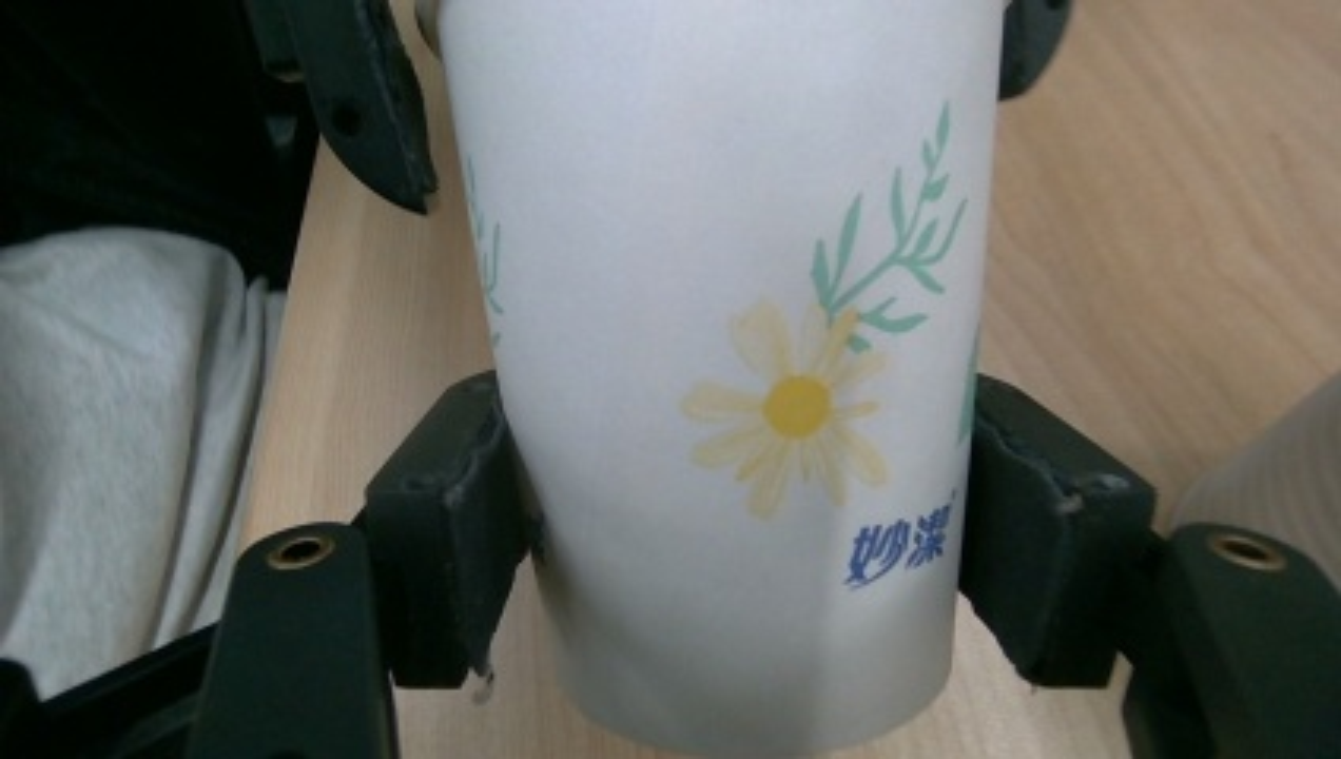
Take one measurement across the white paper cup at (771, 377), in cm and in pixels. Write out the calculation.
Physical size ~ 5.2 cm
Endpoints: (501, 377), (972, 377)
Apparent size = 972 - 501 = 471 px
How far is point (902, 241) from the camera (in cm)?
6.3
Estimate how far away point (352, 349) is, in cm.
23.4
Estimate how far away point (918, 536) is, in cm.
7.5
